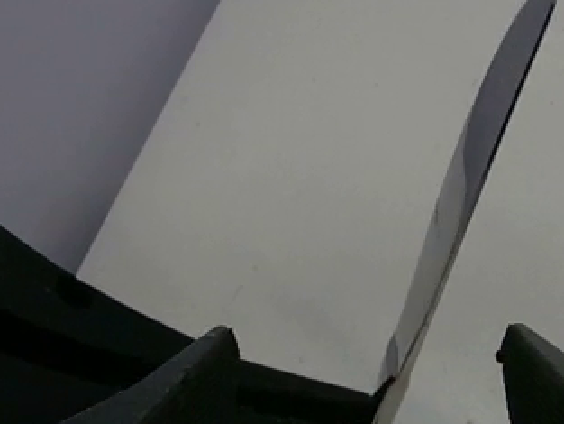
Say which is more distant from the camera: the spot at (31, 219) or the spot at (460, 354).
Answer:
the spot at (31, 219)
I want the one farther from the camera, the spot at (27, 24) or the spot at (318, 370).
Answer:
the spot at (27, 24)
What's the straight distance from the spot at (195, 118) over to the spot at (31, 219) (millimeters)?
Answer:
~217 millimeters
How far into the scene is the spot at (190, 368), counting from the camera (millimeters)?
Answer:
~116 millimeters
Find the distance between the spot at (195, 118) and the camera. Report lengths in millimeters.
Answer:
~662 millimeters
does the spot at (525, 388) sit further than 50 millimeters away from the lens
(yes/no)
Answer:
yes
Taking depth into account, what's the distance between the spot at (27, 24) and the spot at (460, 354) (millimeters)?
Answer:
~523 millimeters
